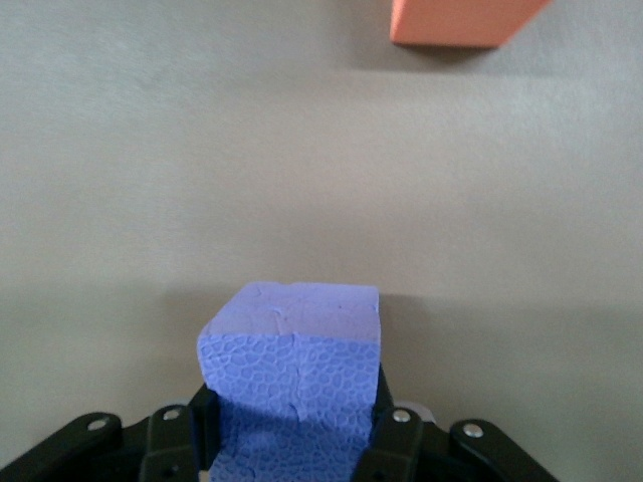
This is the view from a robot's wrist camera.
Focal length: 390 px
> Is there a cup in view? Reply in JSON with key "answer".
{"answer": "no"}
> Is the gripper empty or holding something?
The gripper is holding something between its fingers.
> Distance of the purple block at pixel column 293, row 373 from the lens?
approx. 121 mm
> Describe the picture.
A black gripper holds a textured bluish-purple block above a plain greyish surface, with part of an orange block at the top edge.
